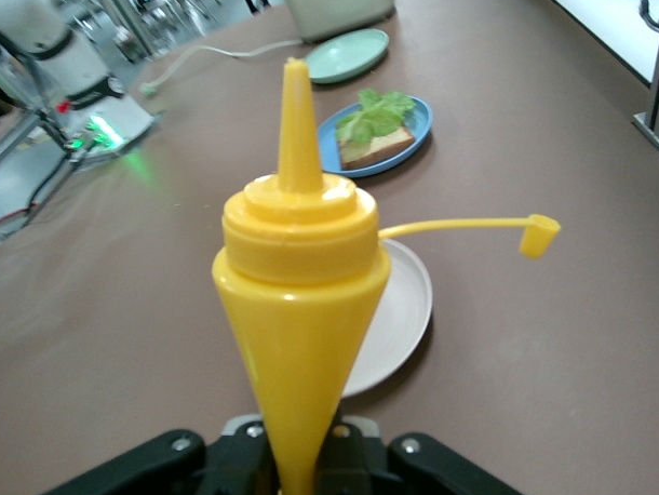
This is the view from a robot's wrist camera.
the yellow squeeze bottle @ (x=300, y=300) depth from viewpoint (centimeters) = 9.2
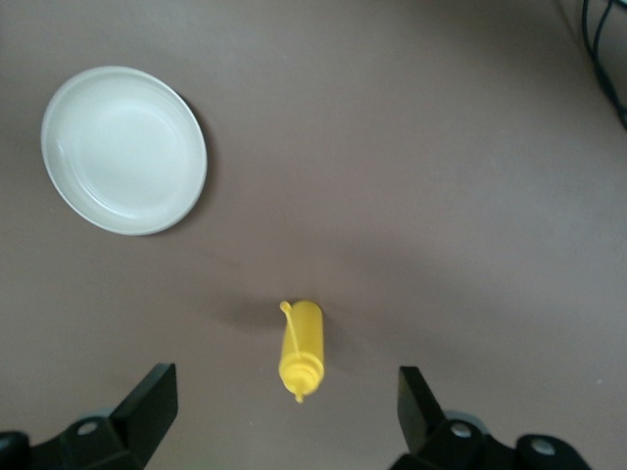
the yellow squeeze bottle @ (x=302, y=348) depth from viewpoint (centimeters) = 41.2
